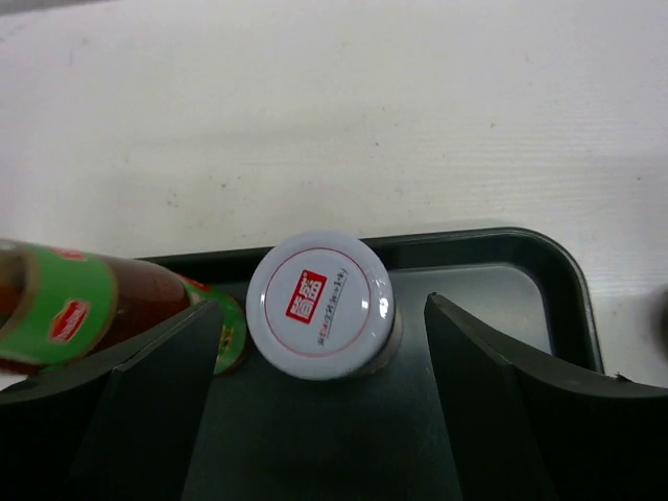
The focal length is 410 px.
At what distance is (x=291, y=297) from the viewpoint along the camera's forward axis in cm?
16.8

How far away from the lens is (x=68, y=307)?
5.13 inches

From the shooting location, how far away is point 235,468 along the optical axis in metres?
0.245

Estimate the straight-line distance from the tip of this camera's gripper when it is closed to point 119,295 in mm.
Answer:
74

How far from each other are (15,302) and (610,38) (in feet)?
1.185

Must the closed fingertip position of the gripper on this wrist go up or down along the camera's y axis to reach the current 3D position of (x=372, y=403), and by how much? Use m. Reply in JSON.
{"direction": "down", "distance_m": 0.069}

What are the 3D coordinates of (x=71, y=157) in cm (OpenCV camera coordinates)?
(-22.0, -8.1, 33.8)

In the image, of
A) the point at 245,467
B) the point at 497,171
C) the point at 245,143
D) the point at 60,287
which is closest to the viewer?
the point at 60,287

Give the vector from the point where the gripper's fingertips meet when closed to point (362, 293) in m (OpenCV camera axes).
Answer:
(0.016, -0.003, 0.014)

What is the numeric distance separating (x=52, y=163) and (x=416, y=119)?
30.0 cm

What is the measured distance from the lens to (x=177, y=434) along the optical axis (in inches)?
4.26

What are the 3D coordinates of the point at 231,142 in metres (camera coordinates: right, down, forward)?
(-0.080, -0.085, 0.312)

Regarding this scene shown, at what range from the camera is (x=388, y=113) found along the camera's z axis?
0.963ft

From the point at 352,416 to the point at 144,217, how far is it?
0.683 feet

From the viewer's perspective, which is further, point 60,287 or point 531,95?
point 531,95

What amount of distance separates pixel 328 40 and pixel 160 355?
11.71 inches

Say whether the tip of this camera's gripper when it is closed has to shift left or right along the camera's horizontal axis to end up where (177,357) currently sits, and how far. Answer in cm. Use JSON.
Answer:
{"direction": "left", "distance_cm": 3.7}

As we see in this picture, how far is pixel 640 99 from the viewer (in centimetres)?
26.2

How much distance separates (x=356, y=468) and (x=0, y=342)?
7.29 inches

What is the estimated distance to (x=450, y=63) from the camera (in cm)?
29.5

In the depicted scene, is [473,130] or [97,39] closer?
[473,130]

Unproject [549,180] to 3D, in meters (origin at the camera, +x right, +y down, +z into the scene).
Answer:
(0.136, -0.047, 0.259)

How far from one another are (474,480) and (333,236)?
10.2 centimetres

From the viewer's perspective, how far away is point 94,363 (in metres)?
0.088

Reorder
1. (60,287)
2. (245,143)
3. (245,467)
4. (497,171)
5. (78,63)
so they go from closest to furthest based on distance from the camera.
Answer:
1. (60,287)
2. (245,467)
3. (497,171)
4. (245,143)
5. (78,63)

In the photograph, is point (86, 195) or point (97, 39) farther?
point (97, 39)

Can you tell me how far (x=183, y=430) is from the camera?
11.2 cm
